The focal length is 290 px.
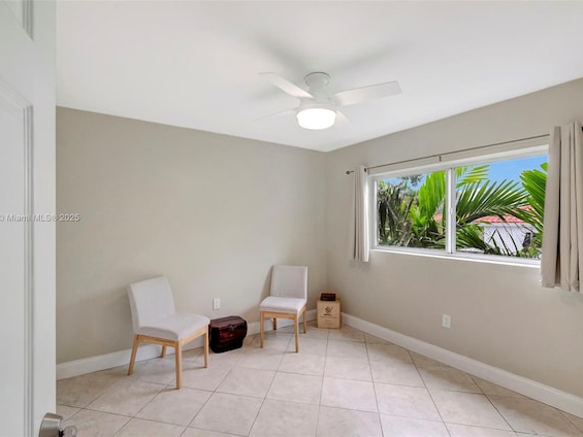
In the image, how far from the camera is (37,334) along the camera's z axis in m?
0.54

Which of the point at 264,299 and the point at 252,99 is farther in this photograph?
the point at 264,299

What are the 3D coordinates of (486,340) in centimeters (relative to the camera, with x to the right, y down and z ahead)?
(167, 106, 263)

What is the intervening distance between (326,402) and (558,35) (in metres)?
2.70

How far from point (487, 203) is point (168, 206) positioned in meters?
3.08

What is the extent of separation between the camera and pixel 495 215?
2.76 m

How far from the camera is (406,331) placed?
10.7 ft

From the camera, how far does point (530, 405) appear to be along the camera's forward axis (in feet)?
7.43

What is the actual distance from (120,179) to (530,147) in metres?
3.52

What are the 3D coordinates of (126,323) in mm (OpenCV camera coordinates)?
(-1580, 1000, 2735)

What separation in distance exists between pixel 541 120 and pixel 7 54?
10.0 feet

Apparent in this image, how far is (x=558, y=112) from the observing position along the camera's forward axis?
7.42 feet

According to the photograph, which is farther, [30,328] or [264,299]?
[264,299]

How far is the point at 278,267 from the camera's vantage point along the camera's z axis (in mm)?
3687

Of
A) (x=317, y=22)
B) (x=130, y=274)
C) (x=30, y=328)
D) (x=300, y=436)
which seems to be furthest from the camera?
(x=130, y=274)

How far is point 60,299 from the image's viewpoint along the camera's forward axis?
241 centimetres

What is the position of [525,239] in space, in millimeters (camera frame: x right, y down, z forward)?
(1956, 178, 2573)

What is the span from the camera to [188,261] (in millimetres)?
3095

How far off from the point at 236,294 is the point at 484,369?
2.48 meters

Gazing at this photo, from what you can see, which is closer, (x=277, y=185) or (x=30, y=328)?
(x=30, y=328)

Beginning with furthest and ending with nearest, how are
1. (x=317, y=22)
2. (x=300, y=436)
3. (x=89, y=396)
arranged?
(x=89, y=396)
(x=300, y=436)
(x=317, y=22)

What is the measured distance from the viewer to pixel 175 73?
76.7 inches

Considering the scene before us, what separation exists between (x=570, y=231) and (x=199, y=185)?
3125mm
